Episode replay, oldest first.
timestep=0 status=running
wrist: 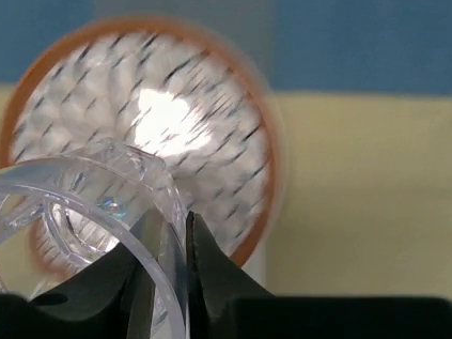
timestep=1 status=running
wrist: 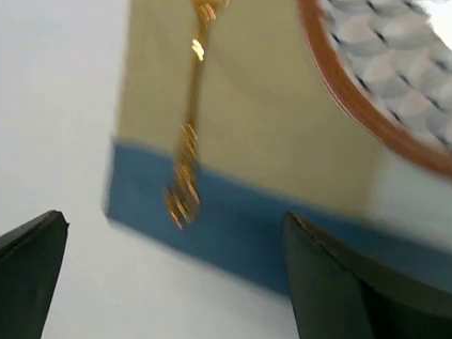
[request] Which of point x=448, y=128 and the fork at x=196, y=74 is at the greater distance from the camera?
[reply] The fork at x=196, y=74.
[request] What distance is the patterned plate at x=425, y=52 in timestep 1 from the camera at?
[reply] 0.203 meters.
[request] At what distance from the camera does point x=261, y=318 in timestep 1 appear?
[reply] 0.271 meters.
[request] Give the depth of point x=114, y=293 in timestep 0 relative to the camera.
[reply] 0.077 meters.
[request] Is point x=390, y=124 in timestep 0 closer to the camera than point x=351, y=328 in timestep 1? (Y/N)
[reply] N.
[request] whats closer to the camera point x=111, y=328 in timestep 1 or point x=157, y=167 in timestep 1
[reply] Point x=157, y=167 in timestep 1.
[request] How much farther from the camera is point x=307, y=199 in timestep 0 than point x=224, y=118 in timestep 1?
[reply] 0.050 meters.
